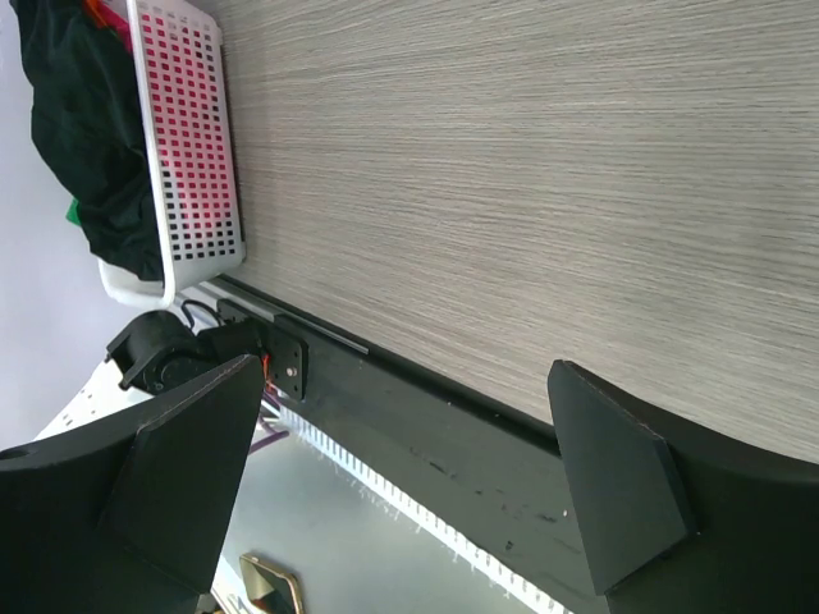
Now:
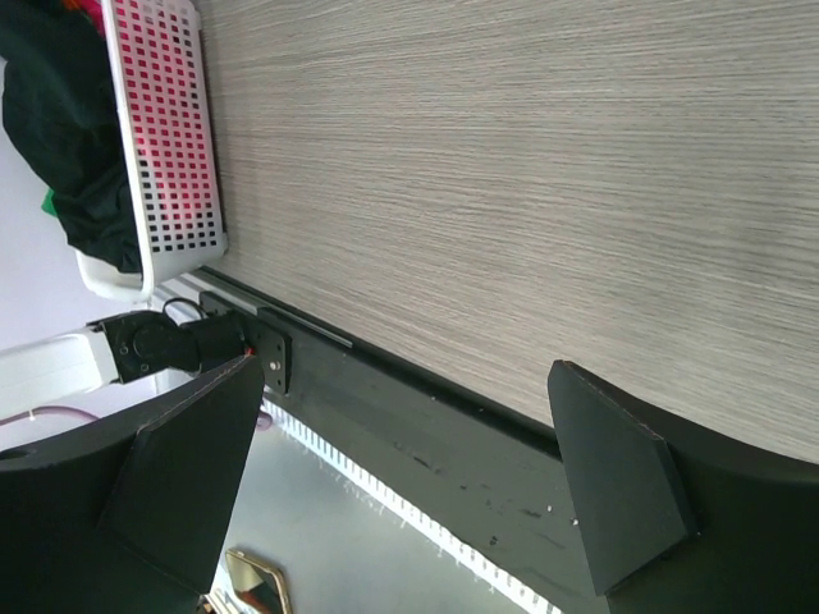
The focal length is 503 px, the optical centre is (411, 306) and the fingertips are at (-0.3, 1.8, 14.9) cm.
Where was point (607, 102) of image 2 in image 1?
[621, 114]
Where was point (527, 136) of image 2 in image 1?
[543, 146]
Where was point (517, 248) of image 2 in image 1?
[533, 256]
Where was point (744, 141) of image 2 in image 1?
[757, 151]
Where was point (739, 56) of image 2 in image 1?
[751, 69]
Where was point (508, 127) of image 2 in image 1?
[524, 138]
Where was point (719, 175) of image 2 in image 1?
[733, 184]
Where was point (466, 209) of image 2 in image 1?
[482, 217]
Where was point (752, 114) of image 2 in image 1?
[765, 124]
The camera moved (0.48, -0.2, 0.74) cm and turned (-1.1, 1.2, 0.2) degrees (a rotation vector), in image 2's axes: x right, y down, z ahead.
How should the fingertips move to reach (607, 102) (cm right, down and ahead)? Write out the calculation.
Same point in image 1: (621, 114)
Lens distortion: small
Corrected for the turn = (621, 114) rotated by (1.1, -1.2, -0.2) degrees = (610, 104)
Parallax in x = 610 − 607 = 3 px, too small to triangulate
Depth by eye ≈ 25.6 cm
Right of the camera ≈ 10.1 cm
Down from the camera ≈ -10.5 cm
From the fingertips = (right, down, depth) − fingertips = (10.1, -10.5, 25.6) − (-0.3, 1.8, 14.9) = (10.4, -12.3, 10.7) cm
If I closed now, would that point be between the fingertips? no
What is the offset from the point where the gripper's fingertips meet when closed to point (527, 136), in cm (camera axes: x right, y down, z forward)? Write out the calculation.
Same point in image 1: (543, 146)
Lens distortion: small
Corrected for the turn = (543, 146) rotated by (1.1, -1.2, -0.2) degrees = (532, 136)
Parallax in x = 532 − 527 = 5 px, too small to triangulate
Depth by eye ≈ 29.0 cm
Right of the camera = (x − centre x) × depth ÷ focal length = (527 − 411) × 29.0 ÷ 503 = 6.7 cm
Down from the camera = (y − centre y) × depth ÷ focal length = (136 − 306) × 29.0 ÷ 503 = -9.8 cm
From the fingertips = (right, down, depth) − fingertips = (6.7, -9.8, 29.0) − (-0.3, 1.8, 14.9) = (7.0, -11.6, 14.1) cm
If I closed now, would that point be between the fingertips? no
